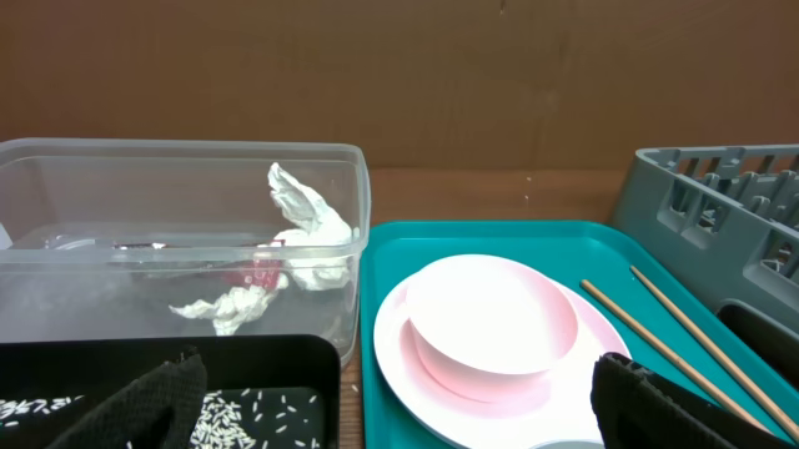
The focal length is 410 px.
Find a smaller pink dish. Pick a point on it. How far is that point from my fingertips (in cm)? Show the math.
Where the fingertips would meet: at (397, 369), depth ≈ 9.5 cm
Smaller pink dish: at (495, 322), depth ≈ 30.4 cm
Forward = object depth - fingertip depth = 30.4 - 9.5 = 20.9 cm
Right of the fingertips ≈ 7.1 cm
Down from the fingertips ≈ 3.9 cm
Total distance = sqrt(forward^2 + right^2 + down^2) = sqrt(20.9^2 + 7.1^2 + 3.9^2) = 22.4 cm
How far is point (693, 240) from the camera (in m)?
0.385
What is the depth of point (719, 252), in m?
0.360
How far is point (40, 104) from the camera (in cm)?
53.8
